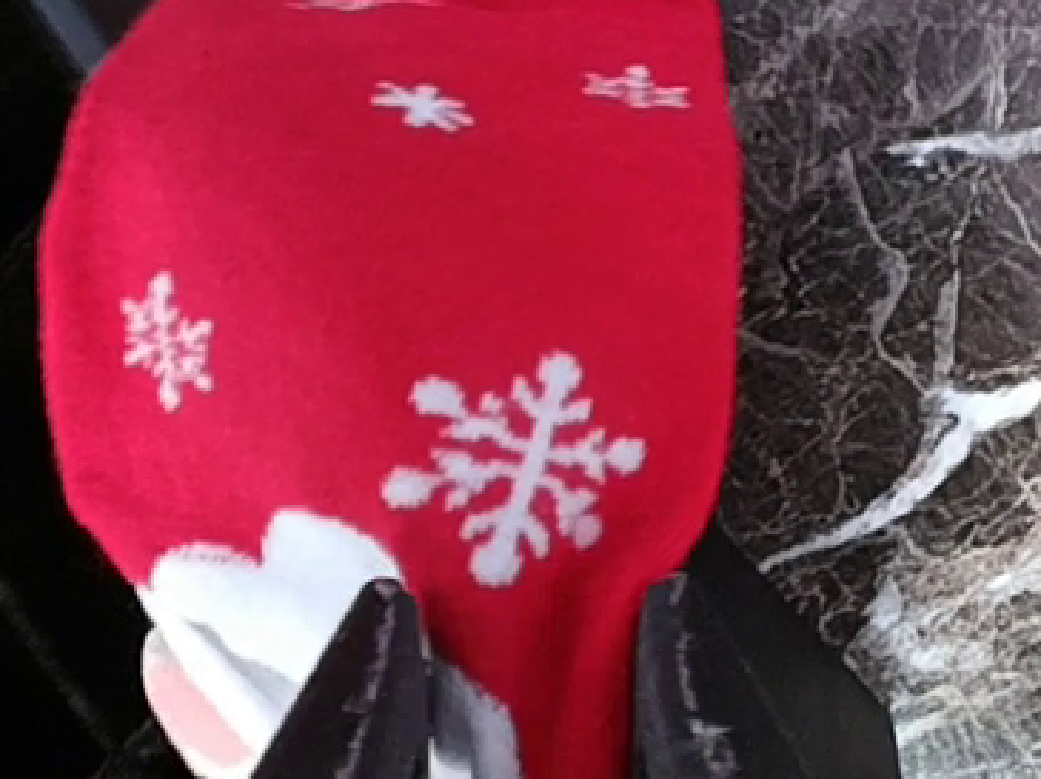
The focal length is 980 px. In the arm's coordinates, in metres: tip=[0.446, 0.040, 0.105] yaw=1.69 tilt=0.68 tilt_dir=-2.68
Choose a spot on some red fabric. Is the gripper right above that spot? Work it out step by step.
Red fabric: pixel (366, 252)
Spot straight below the gripper: (547, 621)
Gap right in the image ≈ -0.020 m
Gap up in the image ≈ 0.035 m
Image right, in the arm's axes = (cos(yaw), sin(yaw)) = (cos(1.69), sin(1.69)) = (-0.119, 0.993)
Image up, in the arm's axes = (-sin(yaw), cos(yaw)) = (-0.993, -0.119)
Move = gap right · image right + gap up · image up = -0.020 · (-0.119, 0.993) + 0.035 · (-0.993, -0.119) = (-0.032, -0.024) m
New position = tip + move = (0.446, 0.040) + (-0.032, -0.024) = (0.414, 0.016) m
Length of the move = √((-0.032)² + (-0.024)²) = 0.040 m
Lined up (within 0.02 m)? 0.040 ≥ 0.02, so no
